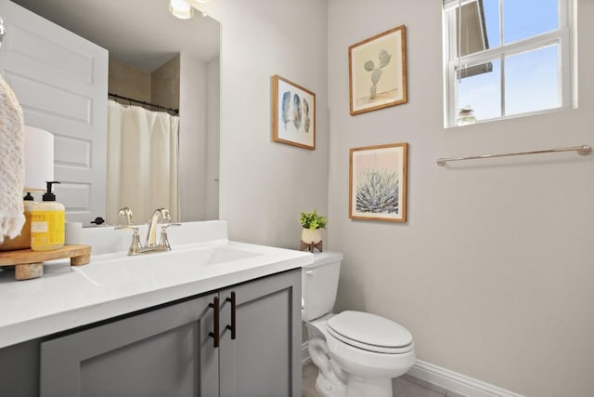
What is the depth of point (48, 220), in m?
0.76
